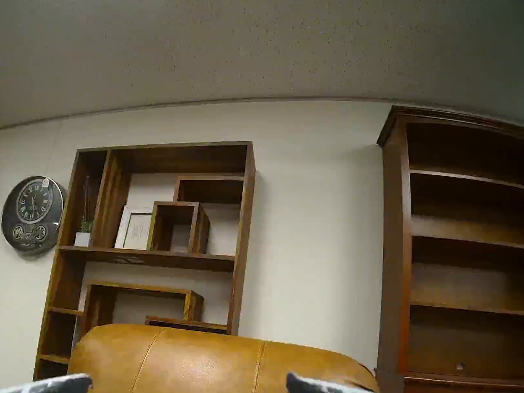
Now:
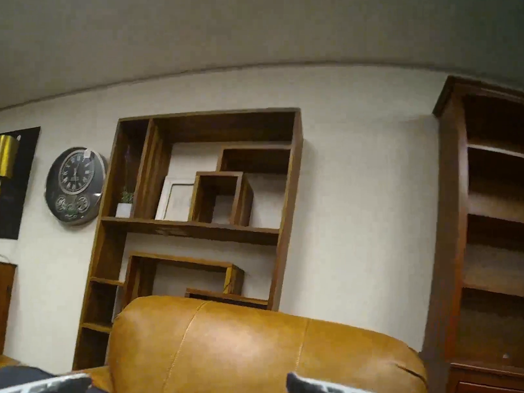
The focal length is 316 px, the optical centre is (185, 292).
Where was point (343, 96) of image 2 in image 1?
[292, 130]
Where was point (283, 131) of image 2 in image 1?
[236, 163]
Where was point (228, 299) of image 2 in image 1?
[187, 325]
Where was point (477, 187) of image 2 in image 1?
[423, 210]
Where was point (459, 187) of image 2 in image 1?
[403, 211]
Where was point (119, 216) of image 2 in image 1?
[78, 245]
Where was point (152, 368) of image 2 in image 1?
out of view
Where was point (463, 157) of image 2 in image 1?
[406, 183]
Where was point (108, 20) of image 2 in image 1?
[68, 53]
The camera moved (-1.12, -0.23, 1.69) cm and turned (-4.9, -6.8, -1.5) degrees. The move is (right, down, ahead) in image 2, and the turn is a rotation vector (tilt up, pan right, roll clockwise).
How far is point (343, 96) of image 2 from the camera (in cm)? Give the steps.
Same point in image 1: (292, 130)
Lens distortion: too large to triangulate
Depth ~ 168.5 cm
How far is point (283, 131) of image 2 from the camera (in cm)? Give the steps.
Same point in image 1: (236, 163)
Lens distortion: too large to triangulate
Depth ~ 171.3 cm
